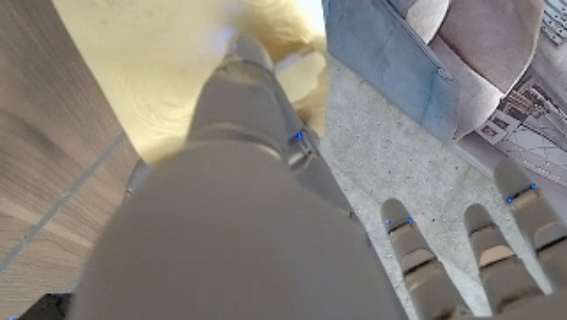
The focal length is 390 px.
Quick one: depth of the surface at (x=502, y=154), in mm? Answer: Around 744 mm
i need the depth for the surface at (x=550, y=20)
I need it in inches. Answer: Around 19 in
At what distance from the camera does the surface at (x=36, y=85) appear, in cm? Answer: Around 39 cm
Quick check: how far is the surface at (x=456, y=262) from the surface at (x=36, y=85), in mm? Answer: Around 768 mm
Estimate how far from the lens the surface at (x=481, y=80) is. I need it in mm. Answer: Around 644 mm
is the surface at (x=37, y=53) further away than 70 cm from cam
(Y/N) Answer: N
